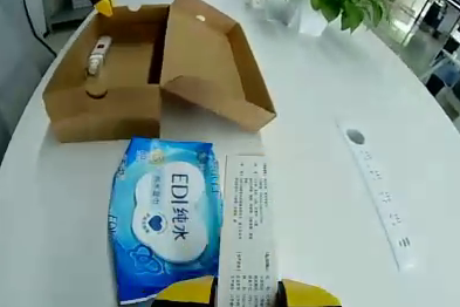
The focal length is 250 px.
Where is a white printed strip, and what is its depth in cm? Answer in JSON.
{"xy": [248, 237], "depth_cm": 11.5}
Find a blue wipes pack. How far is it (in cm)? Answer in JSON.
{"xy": [165, 219], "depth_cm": 22.3}
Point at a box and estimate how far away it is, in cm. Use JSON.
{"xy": [139, 67], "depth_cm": 39.7}
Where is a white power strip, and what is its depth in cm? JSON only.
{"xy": [379, 196], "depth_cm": 36.1}
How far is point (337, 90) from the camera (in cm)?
51.8
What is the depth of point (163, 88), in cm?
25.3
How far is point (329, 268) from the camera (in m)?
0.271
